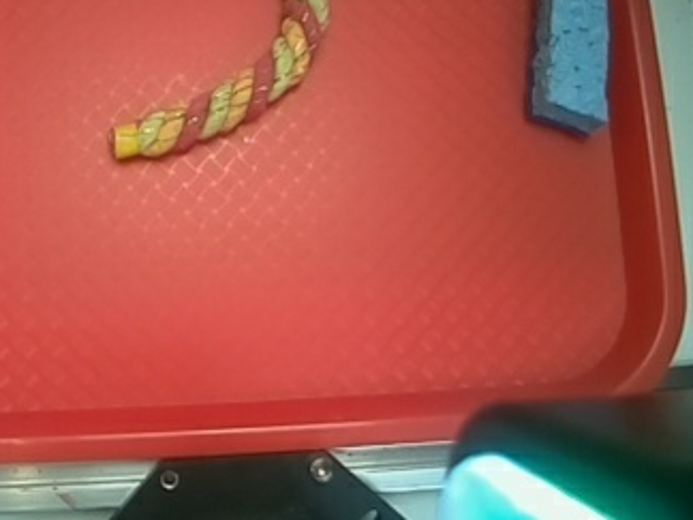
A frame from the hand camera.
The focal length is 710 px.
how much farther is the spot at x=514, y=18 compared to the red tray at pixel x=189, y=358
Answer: Approximately 5 cm.
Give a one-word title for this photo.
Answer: Tray
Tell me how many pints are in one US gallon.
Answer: 8 pints
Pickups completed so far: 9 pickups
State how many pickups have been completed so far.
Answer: 9 pickups
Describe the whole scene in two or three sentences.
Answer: A red tray with a textured surface fills most of the view, holding a twisted multicoloured rope and a blue sponge-like block, both cut off by the top edge of the photo. Below the tray are a metal rail and a black plate with screws, and a dark object with a glowing teal area sits in the lower right corner.
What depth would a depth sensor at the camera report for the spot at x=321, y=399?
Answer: Approximately 30 cm.
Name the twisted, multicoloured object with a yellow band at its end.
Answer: A piece of rope
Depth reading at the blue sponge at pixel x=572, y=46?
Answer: Approximately 32 cm.
